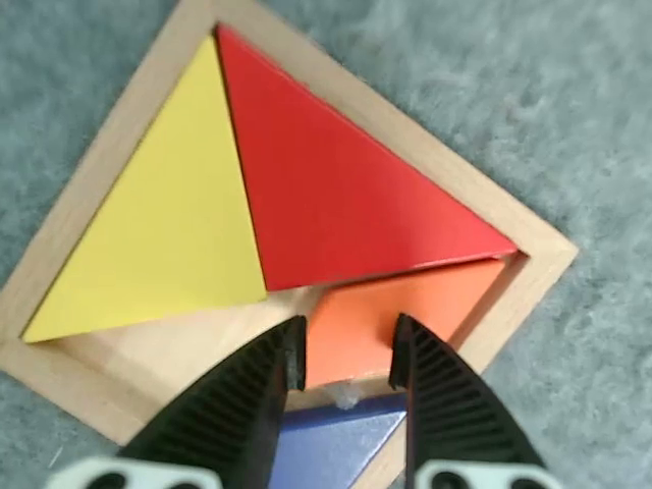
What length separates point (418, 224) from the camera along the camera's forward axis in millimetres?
124

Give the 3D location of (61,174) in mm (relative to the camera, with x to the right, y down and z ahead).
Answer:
(-77, -20, 129)

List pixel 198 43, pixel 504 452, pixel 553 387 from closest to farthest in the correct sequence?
pixel 504 452, pixel 198 43, pixel 553 387

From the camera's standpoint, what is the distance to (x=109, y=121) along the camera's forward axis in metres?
0.118

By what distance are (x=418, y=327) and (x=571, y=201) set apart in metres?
0.057

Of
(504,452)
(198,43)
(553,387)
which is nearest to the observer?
(504,452)

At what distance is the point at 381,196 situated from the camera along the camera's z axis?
12.3 cm

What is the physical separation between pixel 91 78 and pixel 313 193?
6.8 centimetres

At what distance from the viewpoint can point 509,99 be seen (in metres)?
0.125

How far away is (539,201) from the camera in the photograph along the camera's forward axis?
129 millimetres

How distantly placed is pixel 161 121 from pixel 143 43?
24 millimetres

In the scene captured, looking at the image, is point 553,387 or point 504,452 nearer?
point 504,452

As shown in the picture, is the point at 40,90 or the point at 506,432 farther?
the point at 40,90

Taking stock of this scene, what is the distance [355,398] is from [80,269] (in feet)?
0.276

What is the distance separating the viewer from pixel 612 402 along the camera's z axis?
137 millimetres

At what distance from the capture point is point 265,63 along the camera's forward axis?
0.117 meters

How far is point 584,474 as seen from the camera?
5.53 inches

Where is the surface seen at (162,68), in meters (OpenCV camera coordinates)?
(-0.044, -0.044, 0.116)

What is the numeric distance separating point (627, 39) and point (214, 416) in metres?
0.138

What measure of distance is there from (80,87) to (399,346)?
110 mm

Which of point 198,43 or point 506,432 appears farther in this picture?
point 198,43

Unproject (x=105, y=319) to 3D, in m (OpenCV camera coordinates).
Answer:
(-0.064, 0.020, 0.126)

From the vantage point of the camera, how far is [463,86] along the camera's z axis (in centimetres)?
12.5
